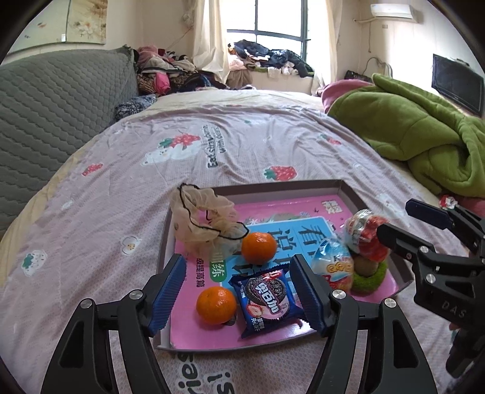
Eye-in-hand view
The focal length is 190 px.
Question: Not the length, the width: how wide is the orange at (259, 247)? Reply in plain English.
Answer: The orange at (259, 247) is roughly 41 mm across.

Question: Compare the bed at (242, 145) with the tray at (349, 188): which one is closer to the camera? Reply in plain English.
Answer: Of the bed at (242, 145) and the tray at (349, 188), nearest the camera position is the tray.

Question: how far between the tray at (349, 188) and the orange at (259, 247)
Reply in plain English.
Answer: The segment joining the tray at (349, 188) and the orange at (259, 247) has a length of 214 mm.

